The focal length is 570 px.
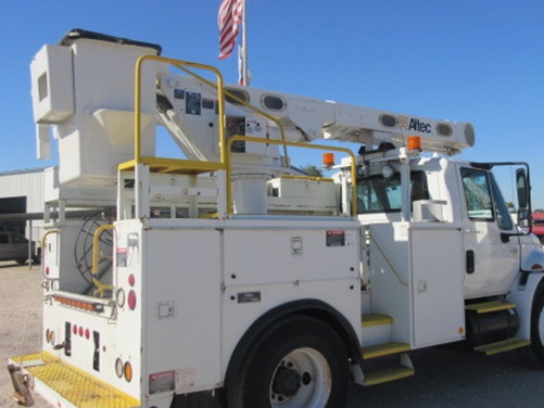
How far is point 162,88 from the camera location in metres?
5.08

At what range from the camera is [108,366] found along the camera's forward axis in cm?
431

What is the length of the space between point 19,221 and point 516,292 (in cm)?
3456

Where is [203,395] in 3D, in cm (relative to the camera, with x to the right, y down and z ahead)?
(-49, 139, 416)

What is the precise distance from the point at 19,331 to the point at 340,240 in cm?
799

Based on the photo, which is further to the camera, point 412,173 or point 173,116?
point 412,173

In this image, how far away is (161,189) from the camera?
4.16 m

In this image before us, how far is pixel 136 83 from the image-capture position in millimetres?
4145

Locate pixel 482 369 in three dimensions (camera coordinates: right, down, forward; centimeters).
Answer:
(270, 212, 712)

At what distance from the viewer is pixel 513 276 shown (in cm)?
701

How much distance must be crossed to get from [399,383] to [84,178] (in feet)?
13.8

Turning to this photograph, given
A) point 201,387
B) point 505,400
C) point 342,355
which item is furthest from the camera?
point 505,400

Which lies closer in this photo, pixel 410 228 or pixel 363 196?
pixel 410 228

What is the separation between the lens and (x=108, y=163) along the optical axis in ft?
15.3

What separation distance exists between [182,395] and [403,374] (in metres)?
2.14

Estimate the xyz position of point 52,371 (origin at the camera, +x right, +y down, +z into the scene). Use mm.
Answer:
(-1862, 1428, 4976)

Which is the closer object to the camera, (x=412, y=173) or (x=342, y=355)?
(x=342, y=355)

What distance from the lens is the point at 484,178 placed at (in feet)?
22.1

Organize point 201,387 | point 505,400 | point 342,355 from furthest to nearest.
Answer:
point 505,400 > point 342,355 > point 201,387

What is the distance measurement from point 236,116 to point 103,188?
155 cm

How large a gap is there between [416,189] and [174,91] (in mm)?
2964

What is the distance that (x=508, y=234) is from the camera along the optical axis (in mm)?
6839

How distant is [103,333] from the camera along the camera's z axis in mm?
4423
